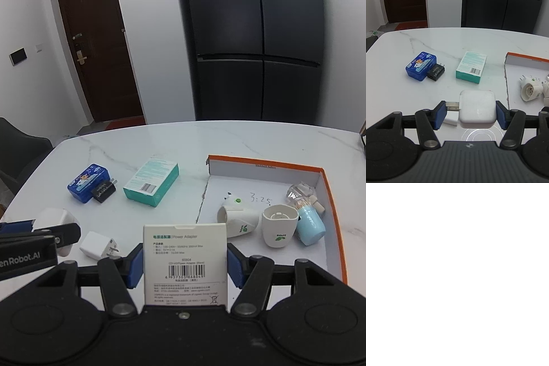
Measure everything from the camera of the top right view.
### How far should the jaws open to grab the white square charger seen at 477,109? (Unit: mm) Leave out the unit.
38

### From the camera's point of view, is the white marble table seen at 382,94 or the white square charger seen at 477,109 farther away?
white marble table

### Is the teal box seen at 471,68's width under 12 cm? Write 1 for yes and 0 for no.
1

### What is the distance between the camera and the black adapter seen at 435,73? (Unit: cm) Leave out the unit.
36.3

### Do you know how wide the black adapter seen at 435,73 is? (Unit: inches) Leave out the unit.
1.4

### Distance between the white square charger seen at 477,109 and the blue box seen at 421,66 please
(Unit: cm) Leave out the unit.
28.0

